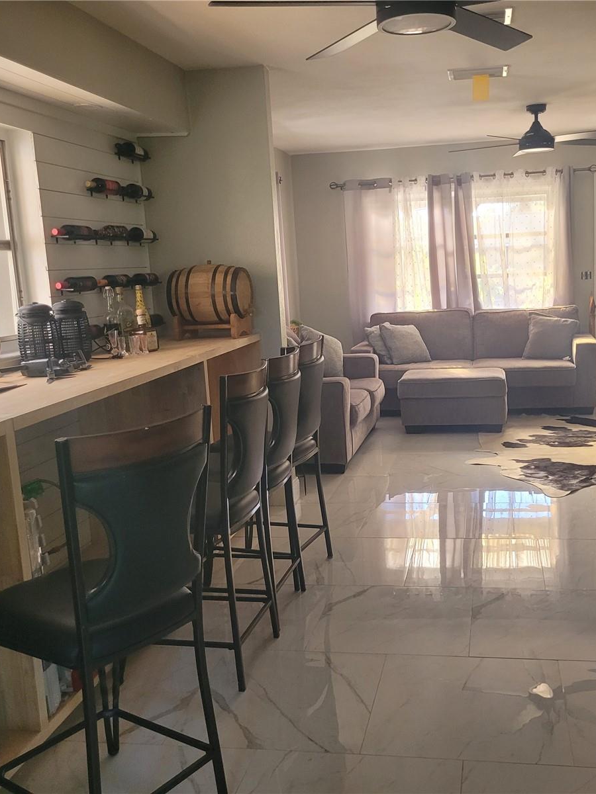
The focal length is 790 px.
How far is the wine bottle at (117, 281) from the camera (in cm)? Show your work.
Opposite edges: (98, 280), (131, 280)
Actual size ≈ 17.0 cm
Size in the image = 131 - 98 = 33 px
Distance = focal length × actual size / size in the image = 790 × 17.0 / 33 = 407.0 cm
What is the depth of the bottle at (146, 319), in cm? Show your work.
Opposite edges: (135, 286), (153, 351)
Actual size ≈ 36.4 cm
Size in the image = √((153 - 135)² + (351 - 286)²) = 67 px
Distance = focal length × actual size / size in the image = 790 × 36.4 / 67 = 429.2 cm
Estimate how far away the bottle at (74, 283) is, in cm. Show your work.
Opposite edges: (54, 286), (99, 283)
Actual size ≈ 21.5 cm
Size in the image = √((99 - 54)² + (286 - 283)²) = 45 px
Distance = focal length × actual size / size in the image = 790 × 21.5 / 45 = 377.4 cm
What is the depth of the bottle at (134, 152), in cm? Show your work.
Opposite edges: (113, 147), (150, 157)
Actual size ≈ 20.0 cm
Size in the image = √((150 - 113)² + (157 - 147)²) = 38 px
Distance = focal length × actual size / size in the image = 790 × 20.0 / 38 = 415.8 cm
